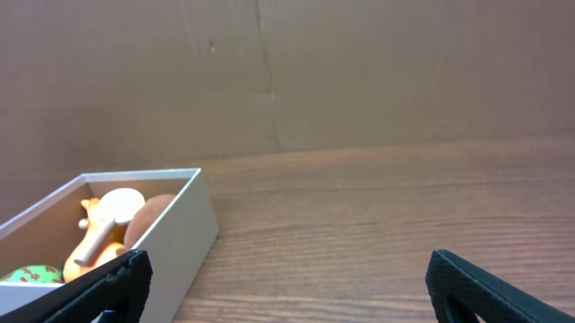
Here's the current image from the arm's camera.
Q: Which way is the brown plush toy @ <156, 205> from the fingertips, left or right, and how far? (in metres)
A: 0.148 m left
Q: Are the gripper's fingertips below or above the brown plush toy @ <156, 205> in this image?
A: Below
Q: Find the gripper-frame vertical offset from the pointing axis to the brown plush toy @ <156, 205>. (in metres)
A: 0.114 m down
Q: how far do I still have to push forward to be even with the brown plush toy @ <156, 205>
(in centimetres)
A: Roughly 20.9 cm
